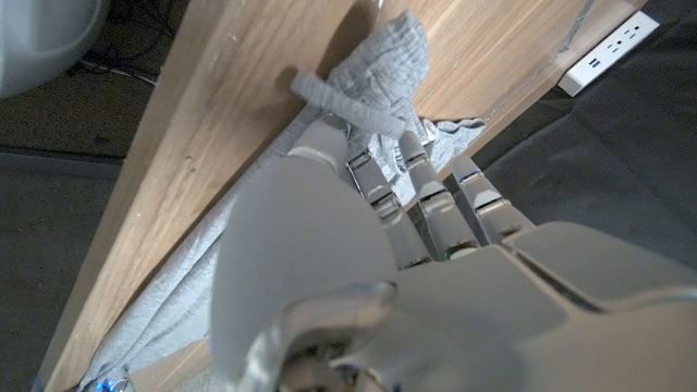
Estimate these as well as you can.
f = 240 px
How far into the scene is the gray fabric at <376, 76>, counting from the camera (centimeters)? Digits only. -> 11.4
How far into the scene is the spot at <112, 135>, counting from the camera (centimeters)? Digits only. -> 93.0
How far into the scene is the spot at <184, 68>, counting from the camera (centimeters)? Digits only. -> 9.0
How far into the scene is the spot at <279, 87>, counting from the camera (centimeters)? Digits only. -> 11.8
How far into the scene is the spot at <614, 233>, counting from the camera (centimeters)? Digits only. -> 54.4
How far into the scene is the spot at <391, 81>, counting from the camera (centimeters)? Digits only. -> 11.4
